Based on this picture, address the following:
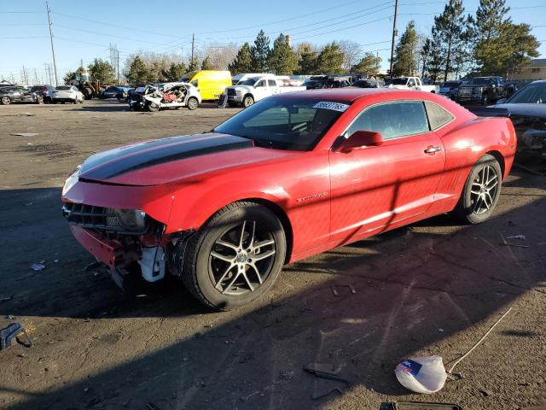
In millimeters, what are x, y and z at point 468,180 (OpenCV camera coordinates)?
(2146, -266, 4594)

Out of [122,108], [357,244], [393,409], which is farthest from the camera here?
[122,108]

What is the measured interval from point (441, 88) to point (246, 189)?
4009 centimetres

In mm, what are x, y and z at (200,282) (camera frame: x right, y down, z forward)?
(-489, 523, 2842)

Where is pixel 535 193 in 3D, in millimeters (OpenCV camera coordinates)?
(3914, -172, 6254)

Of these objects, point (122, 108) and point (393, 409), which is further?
point (122, 108)

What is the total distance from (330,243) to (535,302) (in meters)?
1.61

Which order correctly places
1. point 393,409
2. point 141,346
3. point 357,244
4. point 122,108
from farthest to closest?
point 122,108 > point 357,244 > point 141,346 > point 393,409

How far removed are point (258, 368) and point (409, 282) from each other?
1.66 meters

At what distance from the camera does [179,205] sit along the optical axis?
269 cm

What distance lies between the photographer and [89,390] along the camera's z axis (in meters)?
2.29

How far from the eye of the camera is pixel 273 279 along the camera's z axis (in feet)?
10.6

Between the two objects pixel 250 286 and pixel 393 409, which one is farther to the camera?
pixel 250 286

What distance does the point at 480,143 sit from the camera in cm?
461

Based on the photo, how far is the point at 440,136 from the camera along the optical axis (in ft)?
14.0

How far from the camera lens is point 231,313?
305cm

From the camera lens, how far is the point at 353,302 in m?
3.21

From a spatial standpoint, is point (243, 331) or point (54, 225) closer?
point (243, 331)

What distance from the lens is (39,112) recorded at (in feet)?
79.4

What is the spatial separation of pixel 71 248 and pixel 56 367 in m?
1.92

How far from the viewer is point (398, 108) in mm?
4059

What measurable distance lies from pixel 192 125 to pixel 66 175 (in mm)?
9400

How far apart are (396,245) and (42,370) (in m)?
3.26
